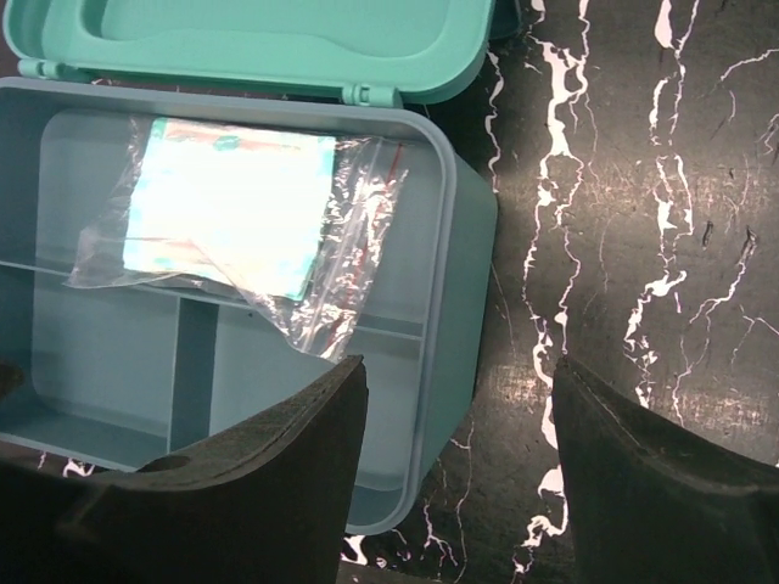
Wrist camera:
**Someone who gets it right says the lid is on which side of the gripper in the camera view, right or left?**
left

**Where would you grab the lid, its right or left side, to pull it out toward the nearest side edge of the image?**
left

